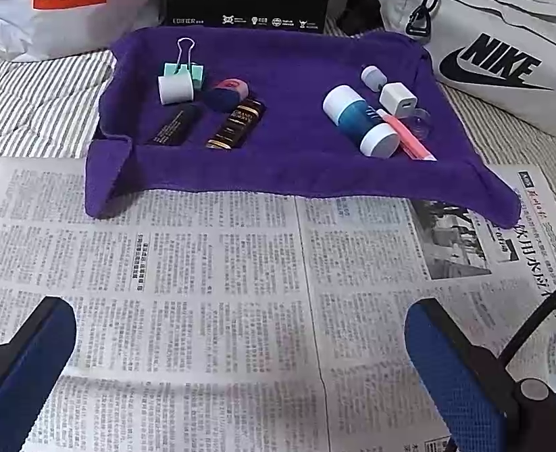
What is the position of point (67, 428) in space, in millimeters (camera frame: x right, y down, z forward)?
(-119, 123, 201)

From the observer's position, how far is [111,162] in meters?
0.291

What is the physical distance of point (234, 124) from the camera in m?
0.361

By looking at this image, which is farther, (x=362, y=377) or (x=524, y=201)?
(x=524, y=201)

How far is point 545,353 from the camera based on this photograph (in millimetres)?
263

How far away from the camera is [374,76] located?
0.424 meters

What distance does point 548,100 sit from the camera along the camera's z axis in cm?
41.1

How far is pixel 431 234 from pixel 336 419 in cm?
17.3

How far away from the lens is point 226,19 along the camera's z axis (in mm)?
480

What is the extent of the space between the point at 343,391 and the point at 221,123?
255 mm

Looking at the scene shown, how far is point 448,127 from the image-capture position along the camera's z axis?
1.229 ft

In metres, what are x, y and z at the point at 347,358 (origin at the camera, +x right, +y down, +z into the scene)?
(0.045, 0.085, 0.256)

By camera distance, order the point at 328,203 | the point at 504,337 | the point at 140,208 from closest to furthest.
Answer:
the point at 504,337, the point at 140,208, the point at 328,203

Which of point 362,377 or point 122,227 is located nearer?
point 362,377

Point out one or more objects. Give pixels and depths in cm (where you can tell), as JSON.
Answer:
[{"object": "newspaper", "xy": [221, 325], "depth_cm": 26.2}, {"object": "small clear jar", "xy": [420, 122]}, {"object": "Nike bag", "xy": [518, 47], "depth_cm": 38.5}, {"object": "white charger", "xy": [396, 98], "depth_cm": 39.3}, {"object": "purple towel", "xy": [288, 162], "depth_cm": 31.2}, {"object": "binder clip", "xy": [184, 68], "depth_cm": 39.5}]

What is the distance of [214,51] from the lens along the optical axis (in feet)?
1.419

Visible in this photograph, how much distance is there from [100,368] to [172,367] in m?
0.045

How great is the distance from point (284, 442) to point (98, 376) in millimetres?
118
